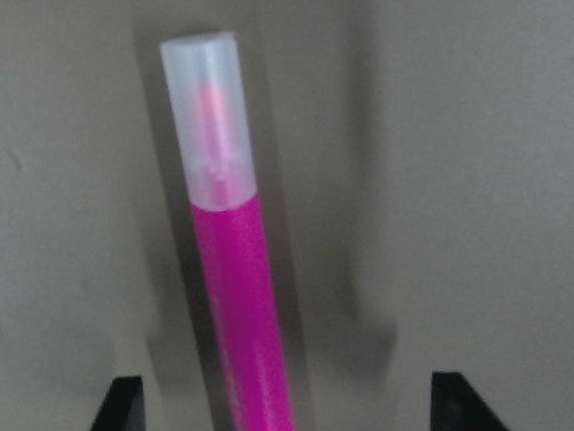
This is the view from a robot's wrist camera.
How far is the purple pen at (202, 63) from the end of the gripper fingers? 0.097 m.
